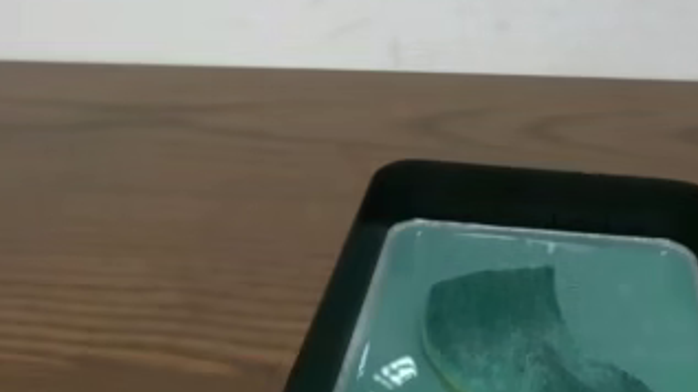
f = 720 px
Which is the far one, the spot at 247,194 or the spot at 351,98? spot at 351,98
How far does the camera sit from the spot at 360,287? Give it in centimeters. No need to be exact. 36
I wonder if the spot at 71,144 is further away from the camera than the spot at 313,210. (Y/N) Y
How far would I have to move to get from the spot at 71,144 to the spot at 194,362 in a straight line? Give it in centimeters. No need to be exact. 25
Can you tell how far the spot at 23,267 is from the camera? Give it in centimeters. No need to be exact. 41
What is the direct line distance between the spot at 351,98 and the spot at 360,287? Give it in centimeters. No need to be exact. 24
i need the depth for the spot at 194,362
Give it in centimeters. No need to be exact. 34
